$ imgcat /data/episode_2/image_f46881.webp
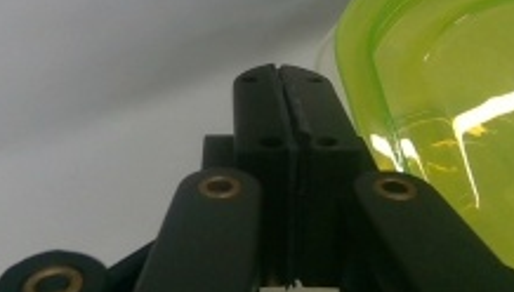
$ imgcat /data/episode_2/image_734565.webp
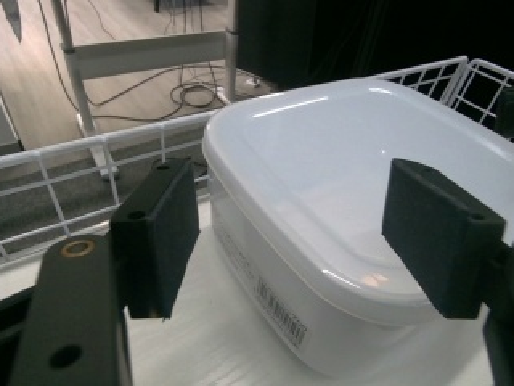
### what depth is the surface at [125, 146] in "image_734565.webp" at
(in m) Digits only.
1.643

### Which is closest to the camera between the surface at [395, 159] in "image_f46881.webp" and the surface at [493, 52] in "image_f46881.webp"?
surface at [395, 159] in "image_f46881.webp"

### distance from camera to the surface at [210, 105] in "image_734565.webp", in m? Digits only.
1.893

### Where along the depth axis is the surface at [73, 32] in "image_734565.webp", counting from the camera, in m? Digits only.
2.192

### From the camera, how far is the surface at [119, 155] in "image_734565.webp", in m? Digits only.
1.595

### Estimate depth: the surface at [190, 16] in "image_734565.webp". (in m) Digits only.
2.641

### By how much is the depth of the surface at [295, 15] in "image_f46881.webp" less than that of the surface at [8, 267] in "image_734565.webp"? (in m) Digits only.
0.184

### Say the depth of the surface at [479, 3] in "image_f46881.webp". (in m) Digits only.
0.177

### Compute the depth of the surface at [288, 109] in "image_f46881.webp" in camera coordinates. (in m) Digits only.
0.101

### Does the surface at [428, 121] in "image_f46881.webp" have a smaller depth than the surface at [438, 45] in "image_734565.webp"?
Yes

